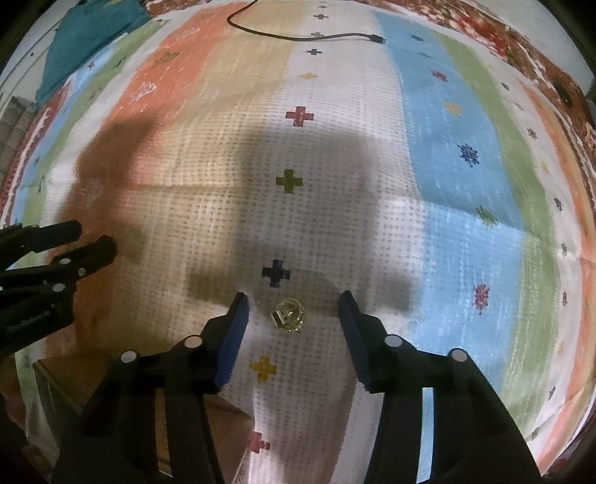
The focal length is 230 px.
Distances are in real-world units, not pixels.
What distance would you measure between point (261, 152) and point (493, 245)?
0.594ft

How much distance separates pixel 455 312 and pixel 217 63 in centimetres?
30.5

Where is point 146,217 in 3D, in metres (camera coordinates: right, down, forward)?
(-0.109, -0.019, 0.139)

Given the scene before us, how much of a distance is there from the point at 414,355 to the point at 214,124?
19.0 centimetres

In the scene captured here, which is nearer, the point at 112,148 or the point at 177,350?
the point at 177,350

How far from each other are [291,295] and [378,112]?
5.95 inches

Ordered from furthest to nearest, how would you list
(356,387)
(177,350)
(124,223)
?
(124,223), (356,387), (177,350)

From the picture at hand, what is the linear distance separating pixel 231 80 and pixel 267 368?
0.756 ft

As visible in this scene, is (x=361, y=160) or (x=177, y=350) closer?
(x=177, y=350)

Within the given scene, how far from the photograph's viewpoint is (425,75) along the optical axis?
6.64 inches

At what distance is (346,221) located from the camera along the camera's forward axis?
130 millimetres

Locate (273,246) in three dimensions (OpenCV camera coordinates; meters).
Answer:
(-0.014, 0.002, 0.131)

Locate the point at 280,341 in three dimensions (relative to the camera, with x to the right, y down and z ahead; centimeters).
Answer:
(-0.9, 5.5, 12.0)

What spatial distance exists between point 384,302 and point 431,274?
0.116ft

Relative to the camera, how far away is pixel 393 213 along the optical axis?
12.7 cm

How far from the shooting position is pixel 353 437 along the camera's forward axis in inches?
3.94

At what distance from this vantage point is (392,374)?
0.062 meters

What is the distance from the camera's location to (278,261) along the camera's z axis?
129mm

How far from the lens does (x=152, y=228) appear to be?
0.137 m

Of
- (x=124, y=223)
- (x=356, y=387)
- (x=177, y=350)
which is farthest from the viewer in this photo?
(x=124, y=223)

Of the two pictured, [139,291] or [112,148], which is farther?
[112,148]

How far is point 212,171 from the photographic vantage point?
5.62 inches

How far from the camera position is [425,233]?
4.90 inches
